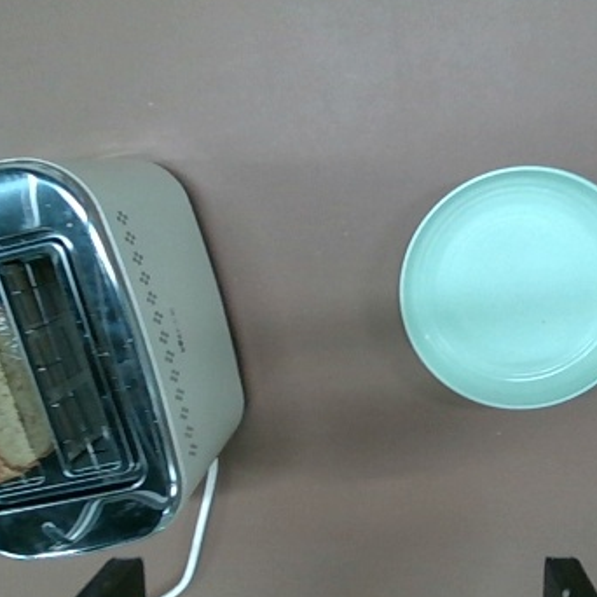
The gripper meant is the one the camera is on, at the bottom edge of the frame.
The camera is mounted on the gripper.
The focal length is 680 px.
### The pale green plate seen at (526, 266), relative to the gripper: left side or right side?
right

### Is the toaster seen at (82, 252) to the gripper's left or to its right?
left

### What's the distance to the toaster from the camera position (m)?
0.39

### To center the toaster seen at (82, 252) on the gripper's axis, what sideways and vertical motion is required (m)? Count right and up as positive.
-0.17, 0.08

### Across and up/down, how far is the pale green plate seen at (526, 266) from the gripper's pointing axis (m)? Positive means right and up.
0.12, 0.07

